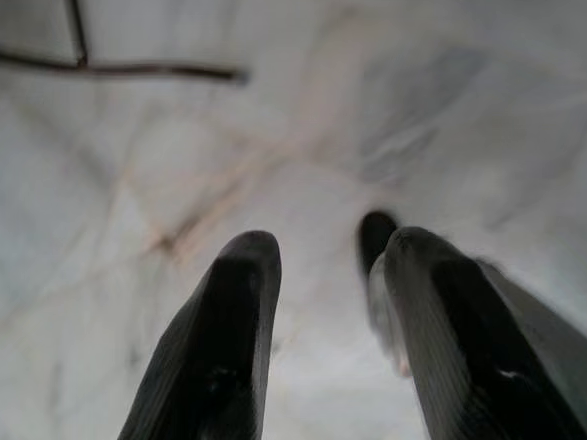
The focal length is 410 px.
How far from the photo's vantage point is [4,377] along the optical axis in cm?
82.8

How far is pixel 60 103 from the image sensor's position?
799mm

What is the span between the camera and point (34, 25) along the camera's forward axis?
0.810m

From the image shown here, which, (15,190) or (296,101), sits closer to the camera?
(296,101)

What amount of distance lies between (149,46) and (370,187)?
1.629 feet

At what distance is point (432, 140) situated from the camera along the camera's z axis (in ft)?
1.996

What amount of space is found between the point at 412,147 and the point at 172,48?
1.560 feet

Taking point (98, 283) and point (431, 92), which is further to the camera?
point (98, 283)

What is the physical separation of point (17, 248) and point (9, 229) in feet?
0.139

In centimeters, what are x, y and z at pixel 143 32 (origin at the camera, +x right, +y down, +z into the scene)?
(-28.3, -35.4, 76.8)

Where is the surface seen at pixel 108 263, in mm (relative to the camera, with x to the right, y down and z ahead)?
(-341, 81, 758)

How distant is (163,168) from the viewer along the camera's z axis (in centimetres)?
72.7

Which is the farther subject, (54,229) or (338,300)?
(54,229)

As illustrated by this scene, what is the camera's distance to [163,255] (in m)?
0.718

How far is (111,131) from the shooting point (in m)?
0.769

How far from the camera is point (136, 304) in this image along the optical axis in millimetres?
739

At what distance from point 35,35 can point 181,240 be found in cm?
52.3
